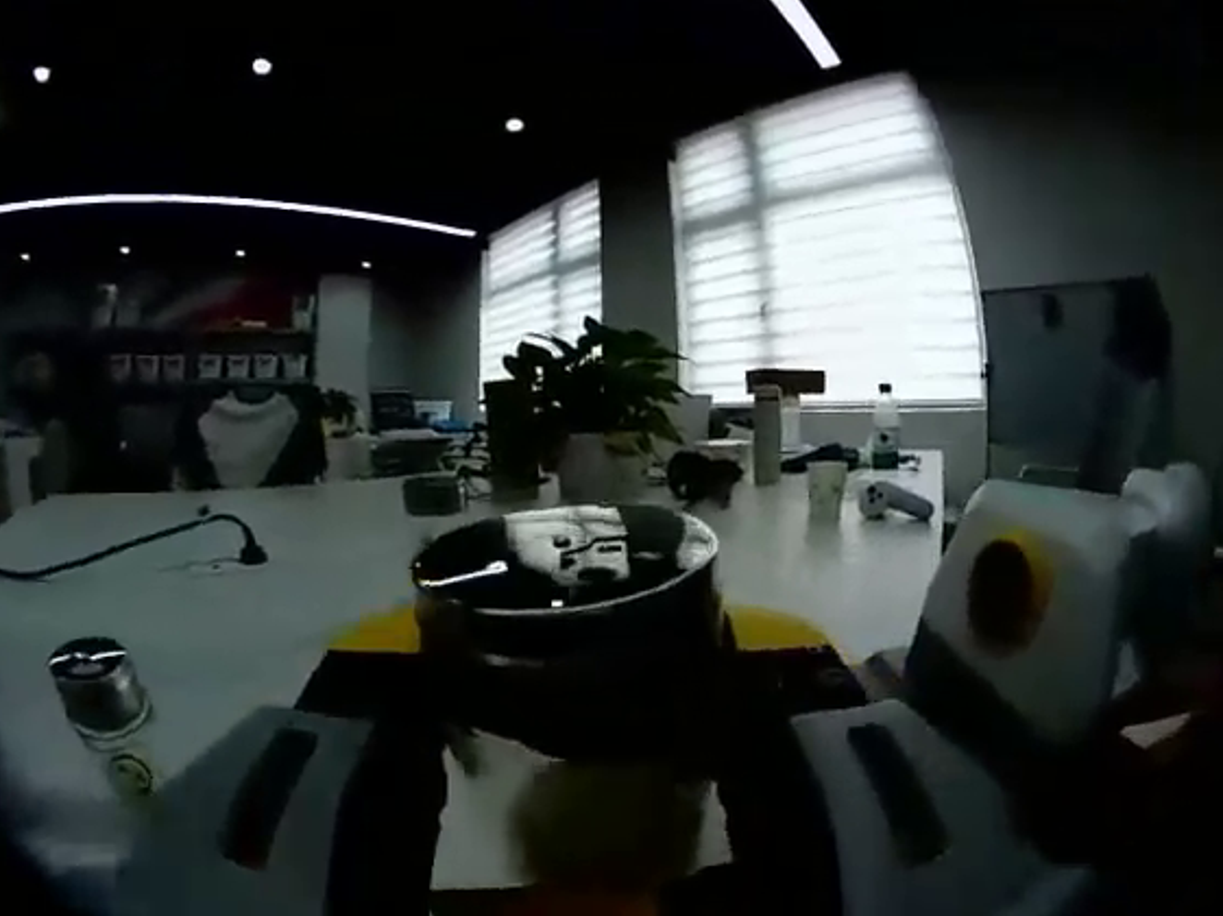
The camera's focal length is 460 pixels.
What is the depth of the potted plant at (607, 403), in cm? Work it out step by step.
Real size ≈ 32.8 cm
Edge pixels: (581, 336), (640, 487)
Apparent size = sqrt((640 - 581)^2 + (487 - 336)^2) = 162 px
Distance from the camera = focal length * real size / apparent size = 460 * 32.8 / 162 = 93.1 cm
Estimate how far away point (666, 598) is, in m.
0.068
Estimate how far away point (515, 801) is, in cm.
6.9
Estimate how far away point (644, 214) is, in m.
2.810
